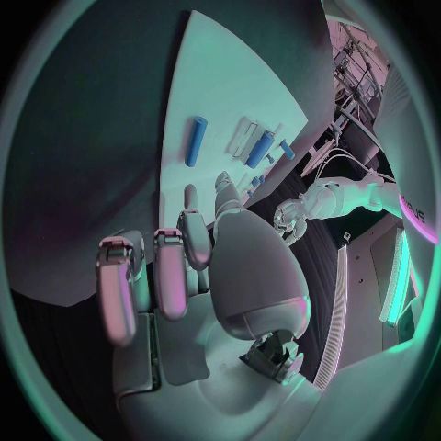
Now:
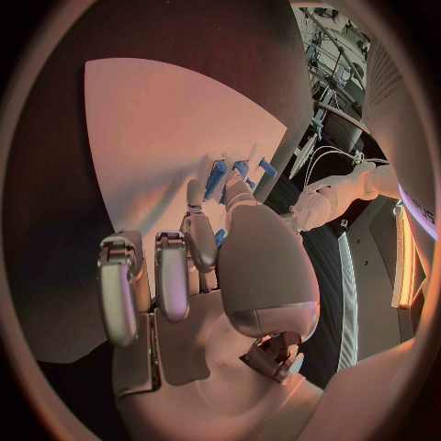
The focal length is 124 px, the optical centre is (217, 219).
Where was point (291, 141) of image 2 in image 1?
[309, 136]
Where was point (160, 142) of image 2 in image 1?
[218, 90]
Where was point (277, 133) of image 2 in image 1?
[299, 122]
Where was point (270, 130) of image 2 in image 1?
[294, 117]
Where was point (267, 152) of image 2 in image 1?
[289, 136]
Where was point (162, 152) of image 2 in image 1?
[217, 98]
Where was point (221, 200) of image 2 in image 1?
[247, 161]
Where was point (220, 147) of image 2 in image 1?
[255, 114]
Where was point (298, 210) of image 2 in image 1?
[306, 198]
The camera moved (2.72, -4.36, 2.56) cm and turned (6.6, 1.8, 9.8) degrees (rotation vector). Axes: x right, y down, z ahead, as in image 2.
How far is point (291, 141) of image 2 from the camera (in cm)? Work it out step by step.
Match in image 1: (309, 136)
Lens distortion: too large to triangulate
Depth ≈ 40.8 cm
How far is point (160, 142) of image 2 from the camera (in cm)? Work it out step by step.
Match in image 1: (218, 90)
Lens distortion: too large to triangulate
Depth ≈ 8.9 cm
